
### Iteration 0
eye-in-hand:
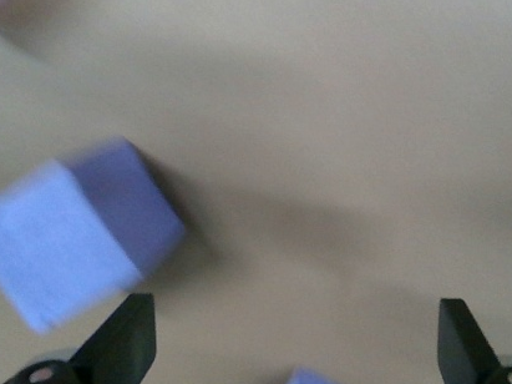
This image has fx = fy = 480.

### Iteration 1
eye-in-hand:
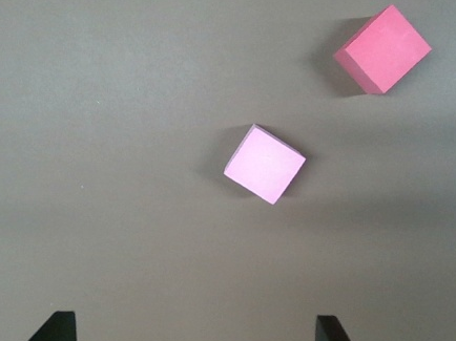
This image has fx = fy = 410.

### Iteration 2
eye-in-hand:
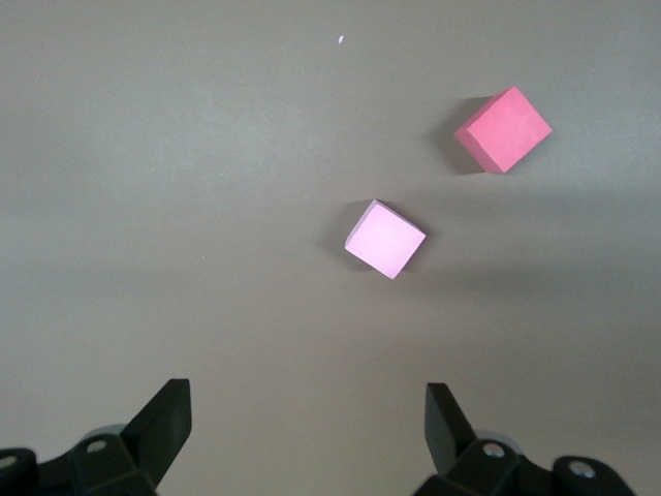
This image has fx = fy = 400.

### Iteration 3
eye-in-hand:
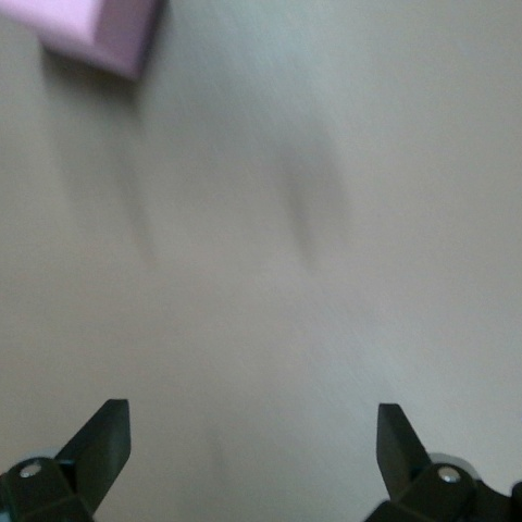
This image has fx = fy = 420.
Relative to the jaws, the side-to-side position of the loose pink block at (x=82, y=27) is 8.0 centimetres to the left.
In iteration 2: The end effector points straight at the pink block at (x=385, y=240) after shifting 6.5 centimetres to the right and 5.2 centimetres up.
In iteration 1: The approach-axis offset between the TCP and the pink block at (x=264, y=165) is 27.0 centimetres.
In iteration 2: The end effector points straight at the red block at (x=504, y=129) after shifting 18.0 centimetres to the right and 16.3 centimetres up.
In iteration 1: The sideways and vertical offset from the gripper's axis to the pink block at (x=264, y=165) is 5.4 centimetres to the right and 5.7 centimetres up.
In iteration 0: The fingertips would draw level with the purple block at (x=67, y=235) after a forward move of 4.6 centimetres.
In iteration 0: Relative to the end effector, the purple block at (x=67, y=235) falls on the left.
